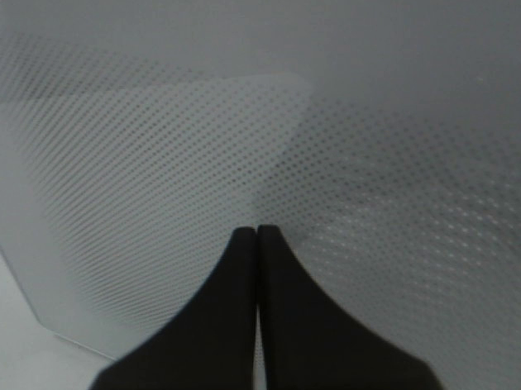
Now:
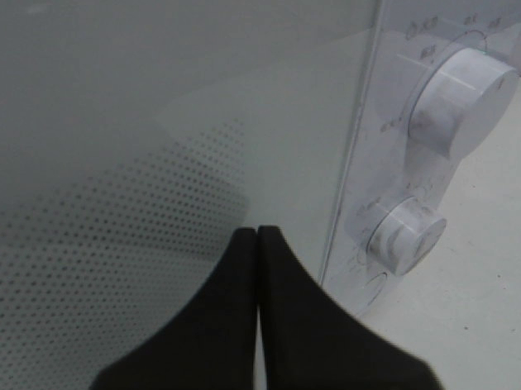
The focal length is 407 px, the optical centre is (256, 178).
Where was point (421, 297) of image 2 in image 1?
out of view
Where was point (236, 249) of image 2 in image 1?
on the gripper
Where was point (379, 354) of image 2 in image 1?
on the gripper
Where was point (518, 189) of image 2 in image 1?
out of view
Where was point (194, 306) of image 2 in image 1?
on the gripper
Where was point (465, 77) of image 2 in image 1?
out of view
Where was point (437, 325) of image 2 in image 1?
out of view
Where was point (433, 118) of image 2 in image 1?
out of view
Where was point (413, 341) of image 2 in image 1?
out of view
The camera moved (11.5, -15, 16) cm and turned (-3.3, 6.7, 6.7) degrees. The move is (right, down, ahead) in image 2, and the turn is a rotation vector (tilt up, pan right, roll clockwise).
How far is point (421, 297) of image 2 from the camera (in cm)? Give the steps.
Match in image 1: out of view, so can't triangulate
Depth by eye ≈ 30.4 cm
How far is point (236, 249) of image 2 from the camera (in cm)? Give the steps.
Match in image 1: it moves with the camera, so can't triangulate
Depth by eye ≈ 10.2 cm
